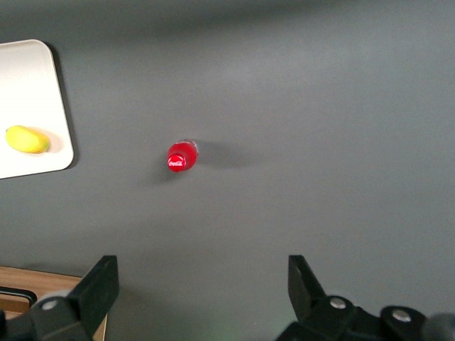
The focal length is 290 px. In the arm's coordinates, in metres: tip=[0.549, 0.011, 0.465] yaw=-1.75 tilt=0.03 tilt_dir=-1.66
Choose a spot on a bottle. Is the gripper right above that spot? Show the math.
Bottle: pixel (182, 155)
Where the gripper would land: (208, 158)
Error right in the image ≈ -0.042 m
Error up in the image ≈ 0.024 m
Image right, in the arm's axes = (cos(yaw), sin(yaw)) = (cos(-1.75), sin(-1.75)) = (-0.178, -0.984)
Image up, in the arm's axes = (-sin(yaw), cos(yaw)) = (0.984, -0.178)
Move = error right × image right + error up × image up = -0.042 × (-0.178, -0.984) + 0.024 × (0.984, -0.178) = (0.031, 0.037) m
New position = tip + move = (0.549, 0.011) + (0.031, 0.037) = (0.580, 0.048) m
Distance to move = √(0.031² + 0.037²) = 0.048 m
Lined up (within 0.02 m)? 0.048 ≥ 0.02, so no
